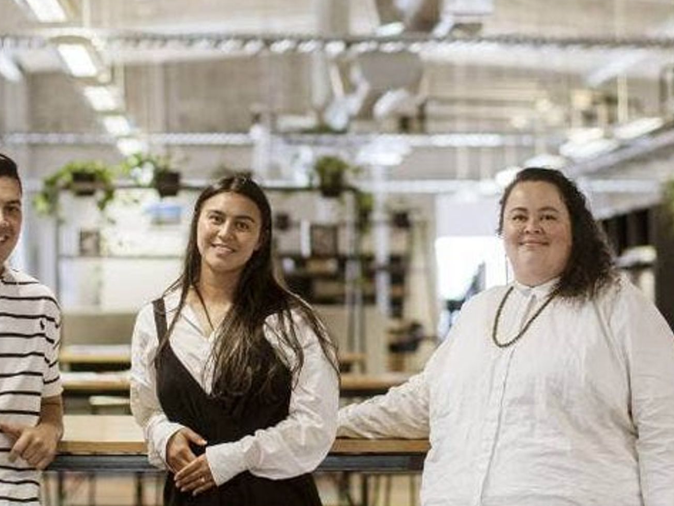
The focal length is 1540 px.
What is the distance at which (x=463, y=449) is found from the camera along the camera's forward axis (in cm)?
294

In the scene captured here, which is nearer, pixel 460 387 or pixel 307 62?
pixel 460 387

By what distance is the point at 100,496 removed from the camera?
35.9 ft

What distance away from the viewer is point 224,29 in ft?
68.1

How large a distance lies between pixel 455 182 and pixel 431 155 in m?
1.35

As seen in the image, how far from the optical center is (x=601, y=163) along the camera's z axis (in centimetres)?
2023

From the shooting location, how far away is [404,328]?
14.0 m

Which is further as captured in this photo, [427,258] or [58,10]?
[427,258]

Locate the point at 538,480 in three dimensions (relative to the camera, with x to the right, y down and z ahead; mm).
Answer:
(372, 420, 2859)

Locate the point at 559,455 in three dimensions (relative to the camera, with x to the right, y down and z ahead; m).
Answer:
(0.41, 0.38, 2.87)

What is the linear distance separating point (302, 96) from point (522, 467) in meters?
19.5

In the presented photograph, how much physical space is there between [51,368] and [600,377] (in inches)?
48.8

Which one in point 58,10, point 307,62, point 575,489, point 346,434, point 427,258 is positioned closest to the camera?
point 575,489

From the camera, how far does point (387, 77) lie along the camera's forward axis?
13679mm

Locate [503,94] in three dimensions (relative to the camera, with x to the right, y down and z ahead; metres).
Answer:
(2.53, -2.41, 23.48)

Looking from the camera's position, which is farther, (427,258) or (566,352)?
(427,258)

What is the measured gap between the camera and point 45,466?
3368 millimetres

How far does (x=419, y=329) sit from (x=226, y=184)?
10522 millimetres

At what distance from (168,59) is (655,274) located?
1388cm

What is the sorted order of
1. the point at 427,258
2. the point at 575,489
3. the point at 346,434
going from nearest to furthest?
the point at 575,489 < the point at 346,434 < the point at 427,258

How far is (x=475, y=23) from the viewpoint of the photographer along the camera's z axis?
1117 centimetres

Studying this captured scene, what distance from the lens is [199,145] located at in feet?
74.5

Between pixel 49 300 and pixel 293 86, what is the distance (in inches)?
755
